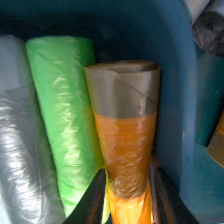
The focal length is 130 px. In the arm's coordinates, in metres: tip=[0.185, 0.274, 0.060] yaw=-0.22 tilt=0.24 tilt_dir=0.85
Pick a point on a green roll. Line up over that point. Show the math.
Green roll: at (63, 108)
Going straight down, the gripper lands at: (131, 179)
Error right in the image ≈ -0.046 m
Error up in the image ≈ 0.051 m
Image right, in the arm's axes = (cos(yaw), sin(yaw)) = (cos(-0.22), sin(-0.22)) = (0.976, -0.218)
Image up, in the arm's axes = (-sin(yaw), cos(yaw)) = (0.218, 0.976)
Move = error right × image right + error up × image up = -0.046 × (0.976, -0.218) + 0.051 × (0.218, 0.976) = (-0.034, 0.060) m
Target = tip + move = (0.185, 0.274) + (-0.034, 0.060) = (0.151, 0.334) m
Length of the move = √((-0.034)² + 0.060²) = 0.069 m
Lined up already (within 0.02 m)? 0.069 ≥ 0.02, so no
